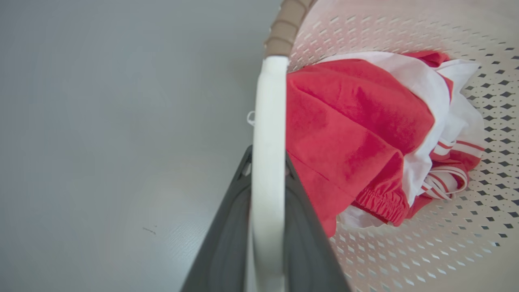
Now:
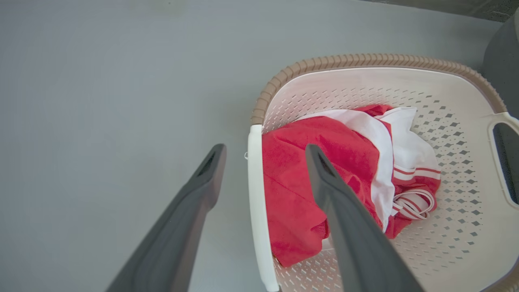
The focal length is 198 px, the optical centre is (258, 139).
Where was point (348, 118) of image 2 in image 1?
[394, 67]
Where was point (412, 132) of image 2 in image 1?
[462, 95]
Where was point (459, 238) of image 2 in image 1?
[490, 228]
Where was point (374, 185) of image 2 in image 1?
[406, 160]
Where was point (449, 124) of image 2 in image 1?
[517, 91]
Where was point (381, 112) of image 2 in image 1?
[436, 64]
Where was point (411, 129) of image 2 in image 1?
[461, 90]
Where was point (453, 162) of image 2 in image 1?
[506, 140]
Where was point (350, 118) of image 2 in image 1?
[396, 66]
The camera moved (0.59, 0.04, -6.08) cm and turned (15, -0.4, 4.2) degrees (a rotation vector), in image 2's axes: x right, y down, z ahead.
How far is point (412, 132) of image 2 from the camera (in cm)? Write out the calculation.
Same point in image 1: (462, 95)
Lens distortion: too large to triangulate
Estimated depth ≈ 26.3 cm
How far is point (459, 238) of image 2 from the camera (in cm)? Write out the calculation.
Same point in image 1: (490, 228)
Lens distortion: too large to triangulate
Estimated depth ≈ 20.5 cm
